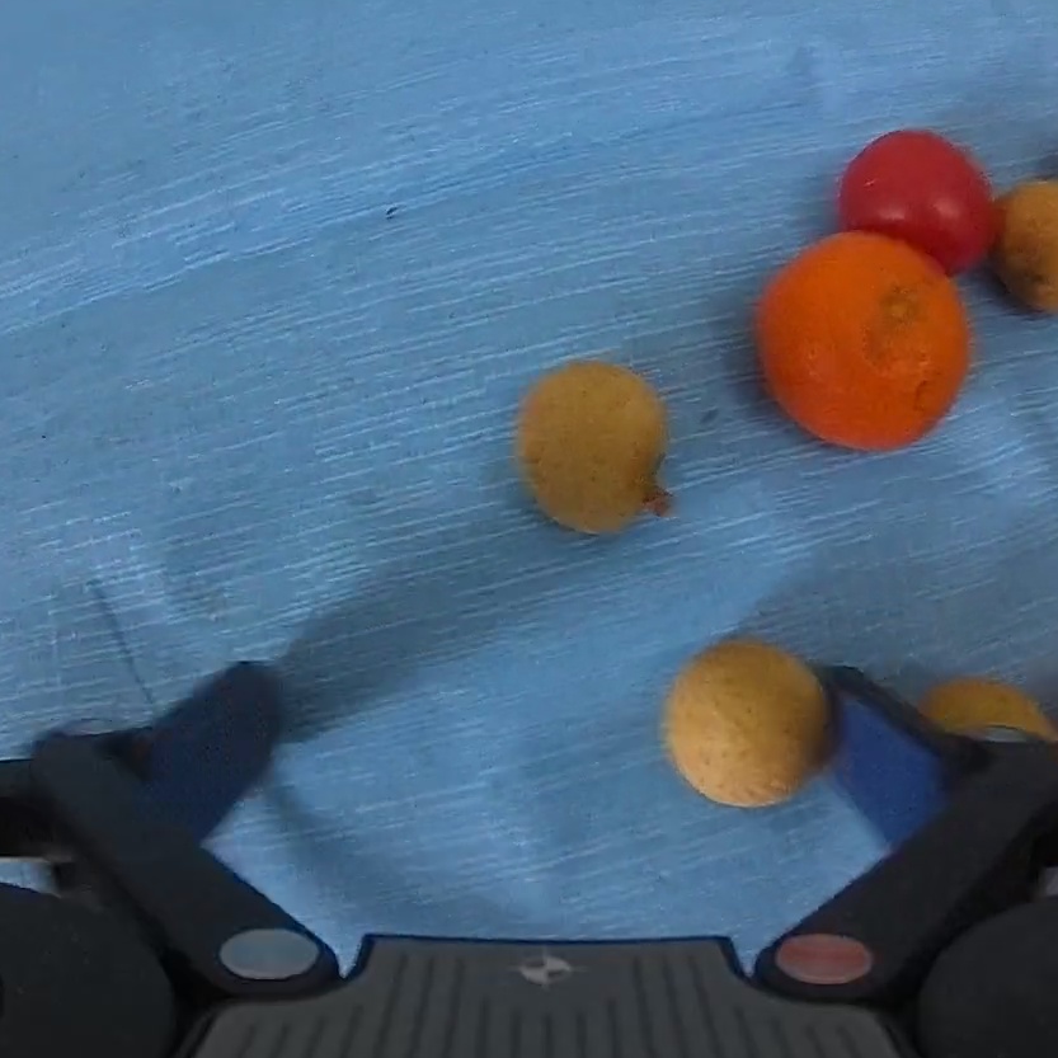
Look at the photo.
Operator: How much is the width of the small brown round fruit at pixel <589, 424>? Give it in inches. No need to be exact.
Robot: about 1 inch
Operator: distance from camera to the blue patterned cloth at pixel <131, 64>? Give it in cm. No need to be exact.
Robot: about 19 centimetres
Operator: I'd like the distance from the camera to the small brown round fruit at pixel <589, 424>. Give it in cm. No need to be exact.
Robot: about 15 centimetres
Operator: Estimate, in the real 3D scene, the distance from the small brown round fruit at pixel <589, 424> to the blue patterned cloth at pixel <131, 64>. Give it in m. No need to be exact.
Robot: about 0.14 metres
